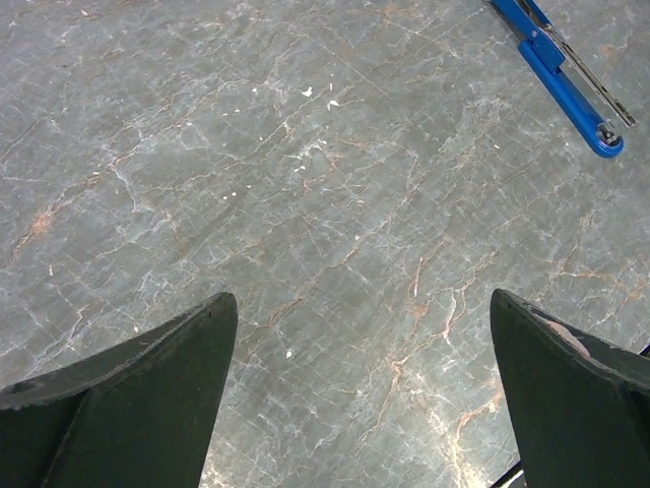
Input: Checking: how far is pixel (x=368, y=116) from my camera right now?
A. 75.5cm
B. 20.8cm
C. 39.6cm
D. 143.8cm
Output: C
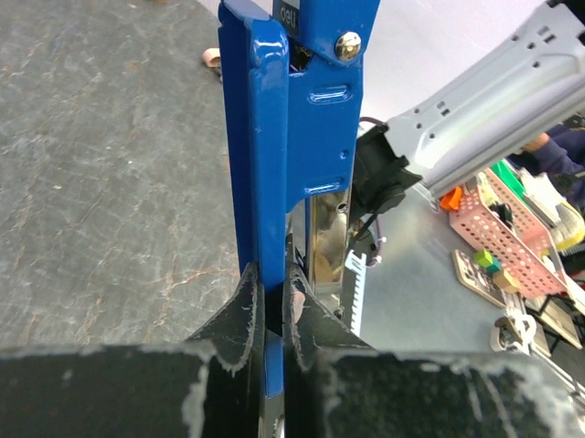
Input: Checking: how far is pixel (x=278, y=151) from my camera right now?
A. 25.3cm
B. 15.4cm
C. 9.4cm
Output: C
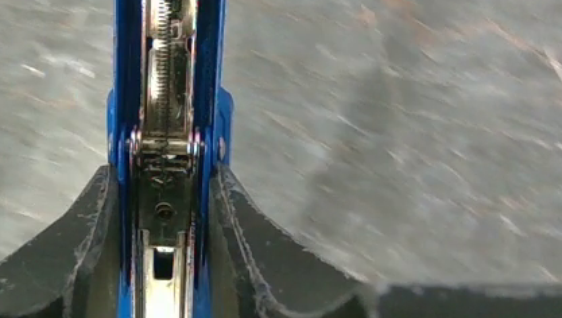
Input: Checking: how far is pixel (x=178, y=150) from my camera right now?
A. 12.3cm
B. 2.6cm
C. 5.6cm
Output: A
